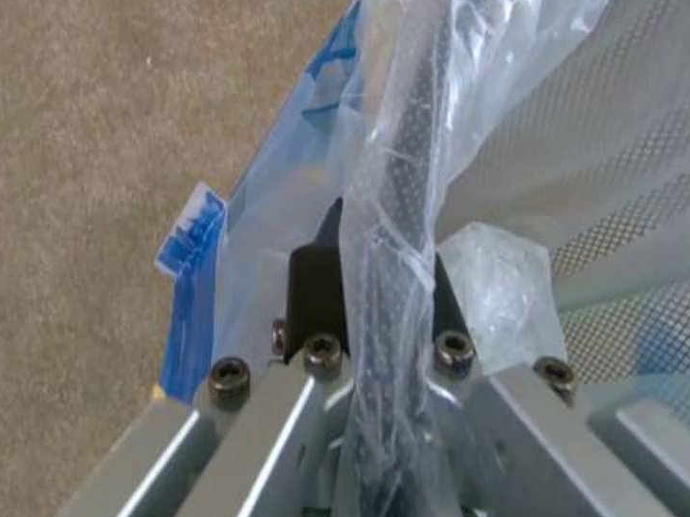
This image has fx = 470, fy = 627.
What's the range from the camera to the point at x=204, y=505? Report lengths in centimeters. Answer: 6.8 centimeters
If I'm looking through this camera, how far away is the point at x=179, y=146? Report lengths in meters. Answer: 0.482 meters
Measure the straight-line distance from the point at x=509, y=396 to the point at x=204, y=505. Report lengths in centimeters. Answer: 5.4 centimeters
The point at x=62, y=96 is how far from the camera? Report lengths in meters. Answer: 0.445 meters
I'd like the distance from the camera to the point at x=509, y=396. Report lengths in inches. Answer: 3.4 inches
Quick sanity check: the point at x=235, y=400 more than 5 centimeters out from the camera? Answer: Yes
